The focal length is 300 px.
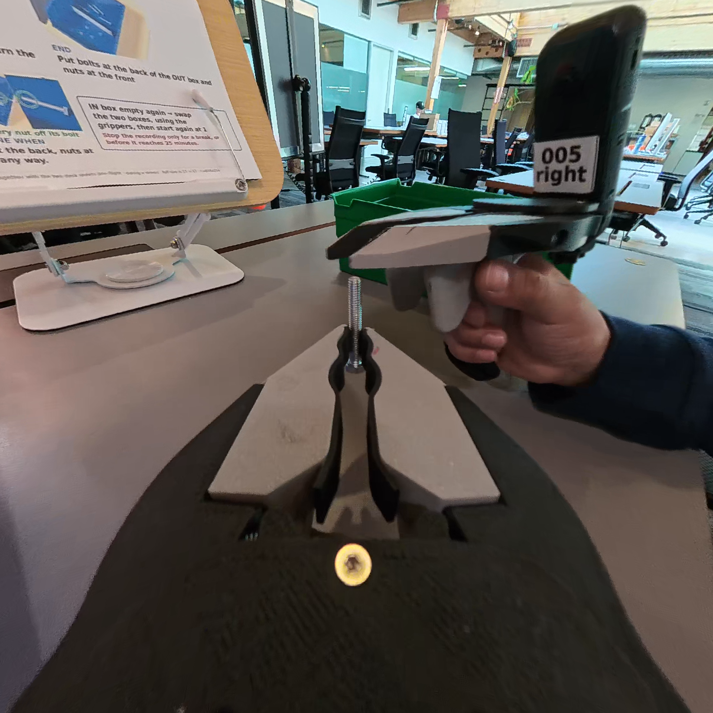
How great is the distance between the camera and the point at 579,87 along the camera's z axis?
0.512ft

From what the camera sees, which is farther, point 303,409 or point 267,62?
point 267,62

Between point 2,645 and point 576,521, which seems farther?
point 2,645

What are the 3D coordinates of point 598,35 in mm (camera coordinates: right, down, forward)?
(113, -150, 140)

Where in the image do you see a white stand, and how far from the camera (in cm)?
(116, 278), 35.7 cm

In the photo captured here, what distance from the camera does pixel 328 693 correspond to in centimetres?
3.8

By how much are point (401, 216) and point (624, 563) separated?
22.7cm

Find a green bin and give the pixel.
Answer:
(371,216)

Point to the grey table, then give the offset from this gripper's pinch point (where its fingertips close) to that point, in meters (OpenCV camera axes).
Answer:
(193, 366), offset (-0.144, 0.024, 0.112)

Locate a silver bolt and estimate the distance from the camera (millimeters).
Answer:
(354, 305), 126 millimeters

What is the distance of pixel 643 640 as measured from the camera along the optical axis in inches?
5.44

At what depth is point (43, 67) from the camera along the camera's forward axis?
0.744 ft

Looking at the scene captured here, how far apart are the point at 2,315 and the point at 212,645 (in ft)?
1.44

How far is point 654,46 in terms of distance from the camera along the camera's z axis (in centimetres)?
489.3

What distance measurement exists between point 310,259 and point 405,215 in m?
0.33

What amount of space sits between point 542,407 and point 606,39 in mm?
224

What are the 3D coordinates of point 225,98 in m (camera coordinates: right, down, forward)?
(-0.138, -0.272, 0.315)

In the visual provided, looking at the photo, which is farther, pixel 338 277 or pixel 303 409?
pixel 338 277

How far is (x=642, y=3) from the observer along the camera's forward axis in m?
4.64

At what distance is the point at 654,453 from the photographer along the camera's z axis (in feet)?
0.73

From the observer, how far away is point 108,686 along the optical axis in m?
0.04
